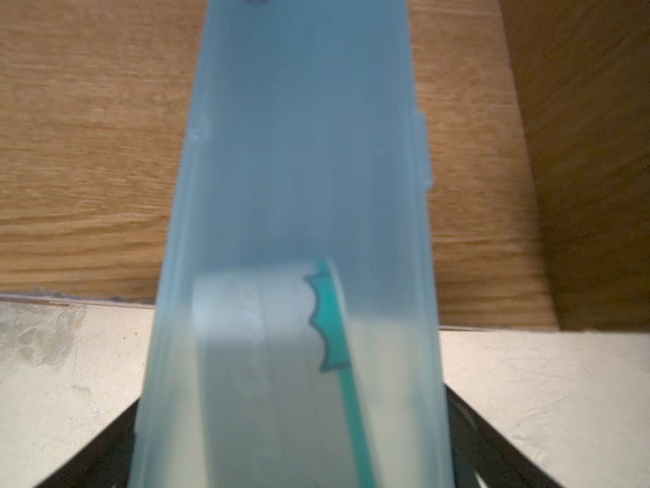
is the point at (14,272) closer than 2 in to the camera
no
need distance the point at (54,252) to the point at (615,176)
~7.0 in
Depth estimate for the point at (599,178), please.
~3.5 in
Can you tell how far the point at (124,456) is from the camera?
~2.5 in
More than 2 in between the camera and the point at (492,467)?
yes
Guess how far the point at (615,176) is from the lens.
~3.3 in
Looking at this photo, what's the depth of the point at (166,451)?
~2.8 in
